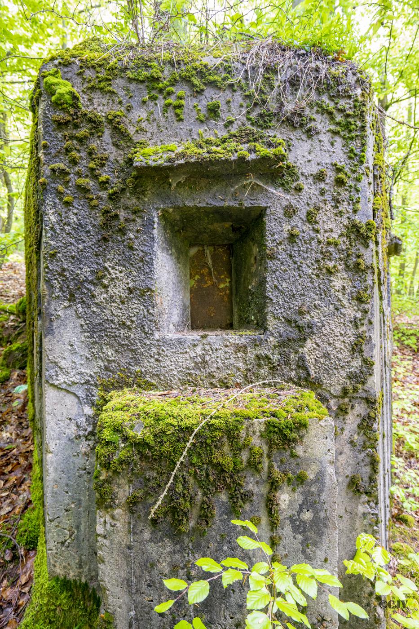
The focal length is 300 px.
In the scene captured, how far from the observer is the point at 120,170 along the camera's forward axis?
212cm

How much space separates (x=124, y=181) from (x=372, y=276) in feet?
6.34

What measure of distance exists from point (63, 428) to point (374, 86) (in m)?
5.67

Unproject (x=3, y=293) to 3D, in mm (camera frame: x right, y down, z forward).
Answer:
(-3867, -392, 5555)

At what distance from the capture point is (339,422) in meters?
2.15

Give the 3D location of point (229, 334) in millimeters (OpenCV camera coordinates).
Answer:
(145, 150, 2178)

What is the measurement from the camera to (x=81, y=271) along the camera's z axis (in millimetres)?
2115

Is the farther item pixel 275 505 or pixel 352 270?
pixel 352 270

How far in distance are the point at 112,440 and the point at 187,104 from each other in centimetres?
227

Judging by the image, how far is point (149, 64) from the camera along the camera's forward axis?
212 cm

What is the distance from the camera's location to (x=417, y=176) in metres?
5.66

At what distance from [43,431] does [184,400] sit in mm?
1222

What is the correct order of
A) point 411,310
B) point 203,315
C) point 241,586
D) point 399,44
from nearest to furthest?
point 241,586 < point 203,315 < point 399,44 < point 411,310

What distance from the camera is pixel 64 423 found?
2080 mm

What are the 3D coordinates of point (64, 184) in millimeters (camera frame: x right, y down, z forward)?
(-1032, -925, 2107)

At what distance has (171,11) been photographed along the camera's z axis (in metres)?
2.30

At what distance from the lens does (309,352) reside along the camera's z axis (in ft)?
7.04

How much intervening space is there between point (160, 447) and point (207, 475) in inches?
11.2

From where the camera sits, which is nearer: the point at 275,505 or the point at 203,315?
the point at 275,505

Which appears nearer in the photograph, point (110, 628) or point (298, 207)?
point (110, 628)

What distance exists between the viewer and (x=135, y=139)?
2.12m

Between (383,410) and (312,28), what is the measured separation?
3.05 m

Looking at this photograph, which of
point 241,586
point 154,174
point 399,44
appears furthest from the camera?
point 399,44
